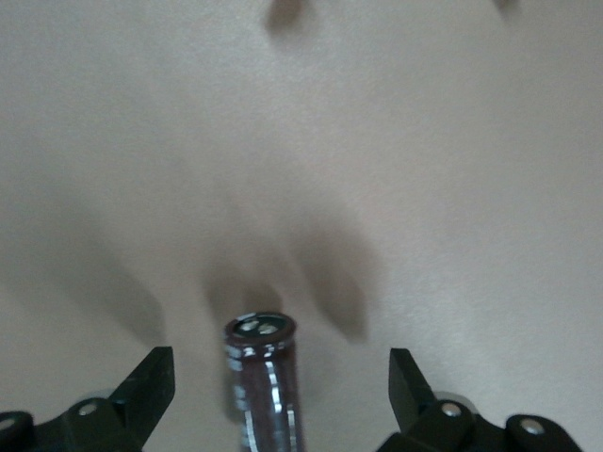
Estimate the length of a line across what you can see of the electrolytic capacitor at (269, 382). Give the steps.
Actual size ~ 2.5 cm
Opposite edges: (234, 385), (297, 380)
Size in the image = sqrt((297 - 234)**2 + (385 - 380)**2) = 63 px
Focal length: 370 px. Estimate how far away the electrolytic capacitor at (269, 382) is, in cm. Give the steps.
Distance = focal length * actual size / size in the image = 370 * 2.5 / 63 = 14.7 cm
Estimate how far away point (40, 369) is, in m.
0.164
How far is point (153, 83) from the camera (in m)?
0.146
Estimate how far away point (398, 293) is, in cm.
16.5
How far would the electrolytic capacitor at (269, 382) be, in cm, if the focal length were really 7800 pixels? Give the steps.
Distance = focal length * actual size / size in the image = 7800 * 2.5 / 63 = 309.5 cm
